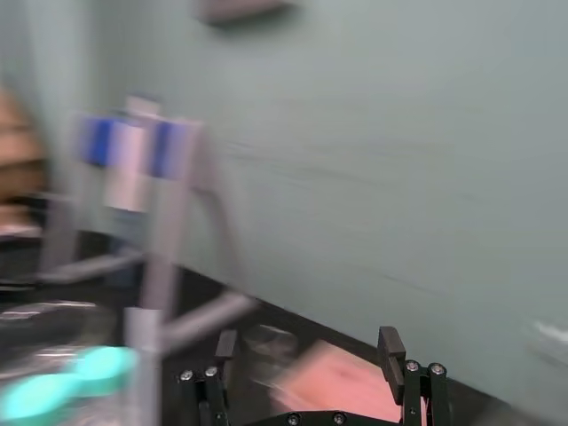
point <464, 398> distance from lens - 363 millimeters.
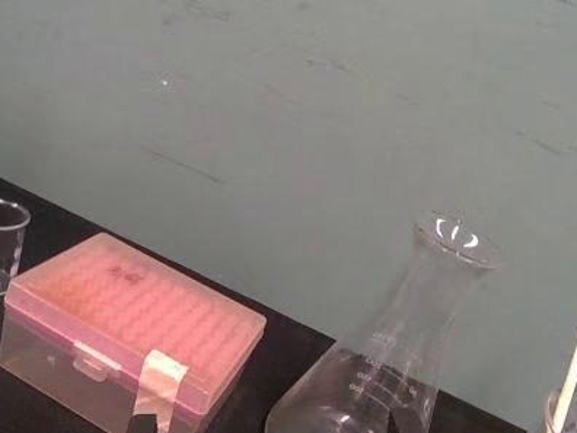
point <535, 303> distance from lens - 656 millimeters.
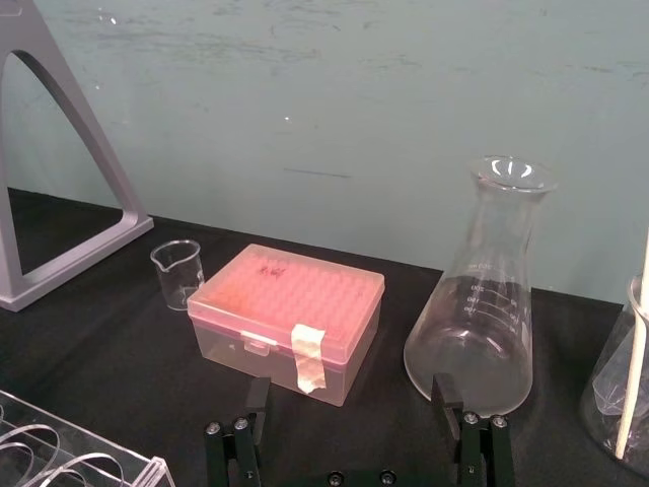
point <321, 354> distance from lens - 238 millimeters.
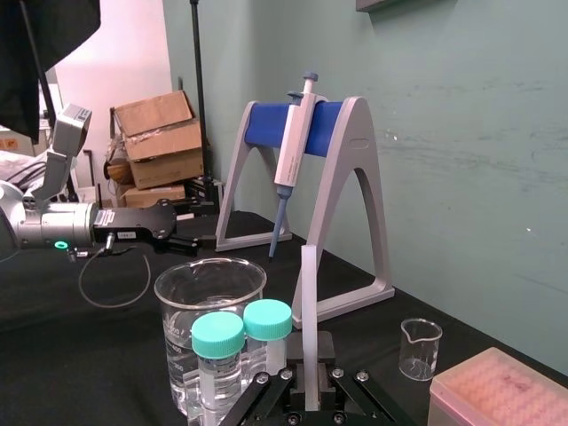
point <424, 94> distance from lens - 735 millimeters.
